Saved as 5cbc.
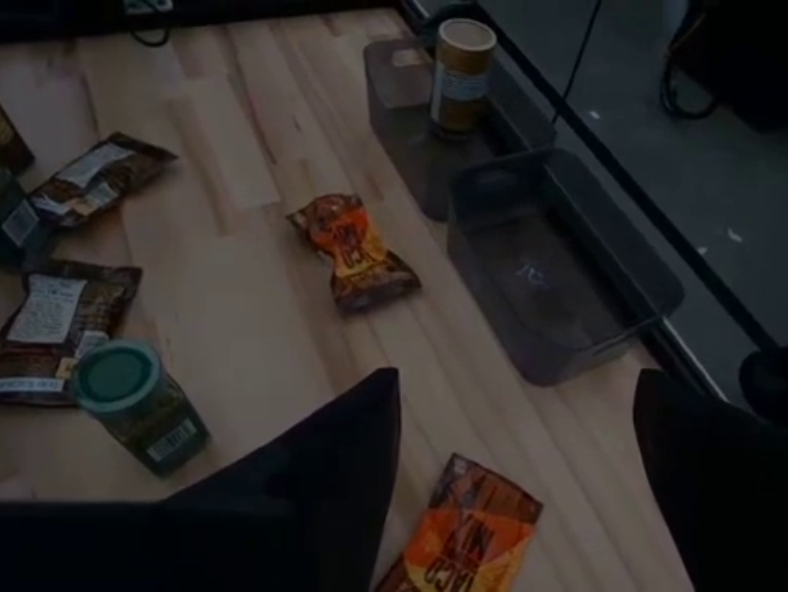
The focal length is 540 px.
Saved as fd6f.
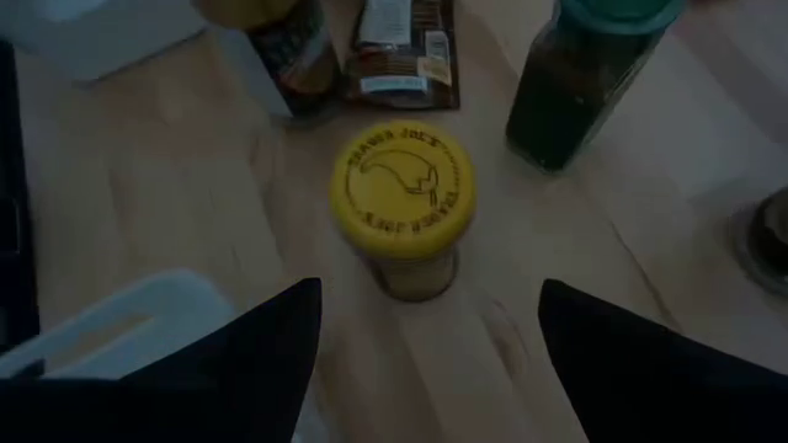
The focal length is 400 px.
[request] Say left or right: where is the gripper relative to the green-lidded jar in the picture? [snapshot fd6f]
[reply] Left.
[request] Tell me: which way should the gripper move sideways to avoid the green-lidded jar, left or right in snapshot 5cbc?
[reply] Right.
